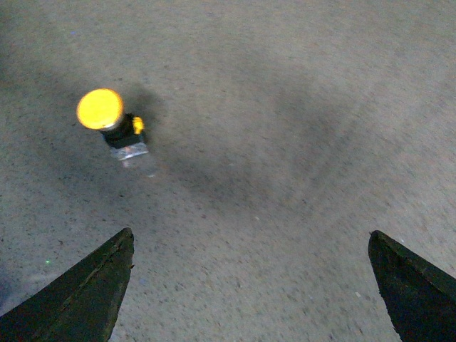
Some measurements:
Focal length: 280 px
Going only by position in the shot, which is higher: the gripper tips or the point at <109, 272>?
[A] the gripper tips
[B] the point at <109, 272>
[A]
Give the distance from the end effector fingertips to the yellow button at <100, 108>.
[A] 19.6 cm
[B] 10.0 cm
[A]
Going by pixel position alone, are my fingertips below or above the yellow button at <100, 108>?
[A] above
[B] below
[B]
